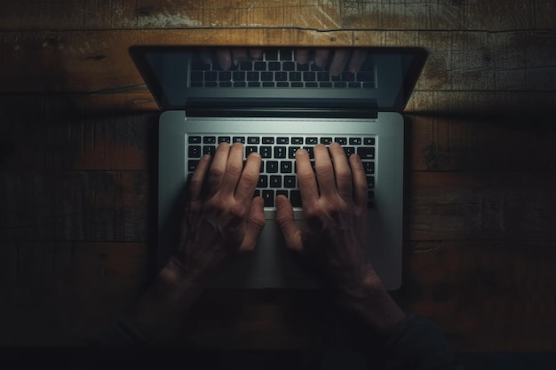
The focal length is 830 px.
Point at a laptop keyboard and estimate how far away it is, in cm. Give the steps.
Pixel: (284, 159)
Edge pixels: (188, 155), (375, 164)
Apparent span = sqrt((375 - 188)^2 + (164 - 155)^2) = 187 px
True span ≈ 27.0 cm
Distance from the camera = focal length * true span / apparent span = 830 * 27.0 / 187 = 119.8 cm
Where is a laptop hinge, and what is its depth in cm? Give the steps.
Pixel: (284, 112)
Edge pixels: (186, 112), (377, 114)
Apparent span = sqrt((377 - 186)^2 + (114 - 112)^2) = 191 px
True span ≈ 27.4 cm
Distance from the camera = focal length * true span / apparent span = 830 * 27.4 / 191 = 119.1 cm
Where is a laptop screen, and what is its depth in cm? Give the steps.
Pixel: (279, 75)
Edge pixels: (143, 75), (415, 78)
Apparent span = sqrt((415 - 143)^2 + (78 - 75)^2) = 272 px
True span ≈ 37.9 cm
Distance from the camera = focal length * true span / apparent span = 830 * 37.9 / 272 = 115.7 cm
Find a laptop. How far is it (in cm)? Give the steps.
Pixel: (276, 134)
Edge pixels: (162, 115), (401, 166)
Apparent span = sqrt((401 - 162)^2 + (166 - 115)^2) = 244 px
True span ≈ 35.3 cm
Distance from the camera = focal length * true span / apparent span = 830 * 35.3 / 244 = 120.1 cm
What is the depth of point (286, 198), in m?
1.189
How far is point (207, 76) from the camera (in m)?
1.161
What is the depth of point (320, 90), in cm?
116.7
